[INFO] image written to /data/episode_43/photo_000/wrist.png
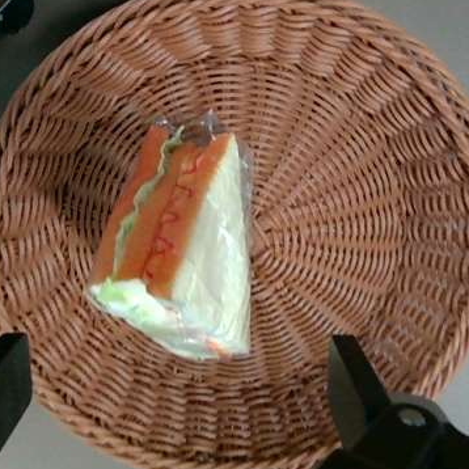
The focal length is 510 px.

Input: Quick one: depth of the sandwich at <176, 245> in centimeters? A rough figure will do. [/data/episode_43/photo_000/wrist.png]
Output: It's 21cm away.
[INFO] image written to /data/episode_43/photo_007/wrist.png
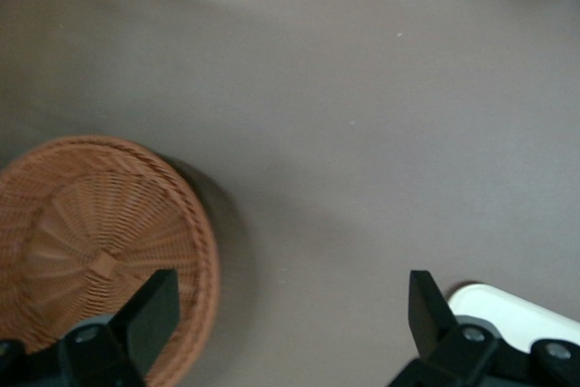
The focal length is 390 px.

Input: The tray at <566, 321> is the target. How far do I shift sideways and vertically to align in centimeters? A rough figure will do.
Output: You'd go 27cm right and 17cm down.
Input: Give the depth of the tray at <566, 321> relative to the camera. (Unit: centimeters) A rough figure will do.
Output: The depth is 41cm.
